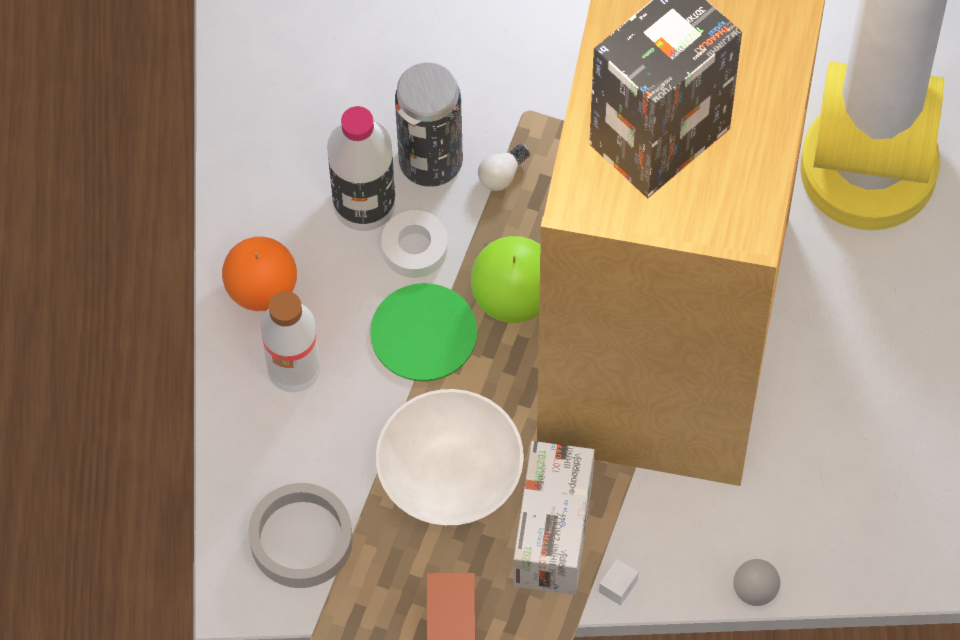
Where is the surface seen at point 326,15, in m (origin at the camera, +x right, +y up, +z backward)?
(-0.153, 0.304, -3.284)

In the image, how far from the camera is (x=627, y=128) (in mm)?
2609

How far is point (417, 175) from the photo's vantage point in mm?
3177

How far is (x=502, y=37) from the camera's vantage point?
327.1cm

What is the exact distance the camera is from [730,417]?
292.7 centimetres

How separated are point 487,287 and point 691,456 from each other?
251 millimetres

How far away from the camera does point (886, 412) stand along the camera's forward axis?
10.149 ft

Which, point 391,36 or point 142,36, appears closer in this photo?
point 391,36

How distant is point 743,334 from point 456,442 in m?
0.41

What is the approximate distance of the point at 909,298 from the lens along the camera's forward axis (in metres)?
3.14

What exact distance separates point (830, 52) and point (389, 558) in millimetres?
687

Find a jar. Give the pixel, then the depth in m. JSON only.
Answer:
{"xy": [429, 124], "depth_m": 3.084}

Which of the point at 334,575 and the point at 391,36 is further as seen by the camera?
the point at 391,36

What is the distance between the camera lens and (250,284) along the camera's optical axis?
309.2 cm

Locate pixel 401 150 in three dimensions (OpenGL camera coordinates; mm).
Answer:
(-75, 163, -3159)

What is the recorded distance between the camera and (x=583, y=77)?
8.938ft

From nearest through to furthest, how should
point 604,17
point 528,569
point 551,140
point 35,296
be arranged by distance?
1. point 604,17
2. point 528,569
3. point 551,140
4. point 35,296

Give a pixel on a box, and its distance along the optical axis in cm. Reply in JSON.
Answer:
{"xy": [553, 518], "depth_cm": 297.4}

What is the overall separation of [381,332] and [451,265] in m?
0.10
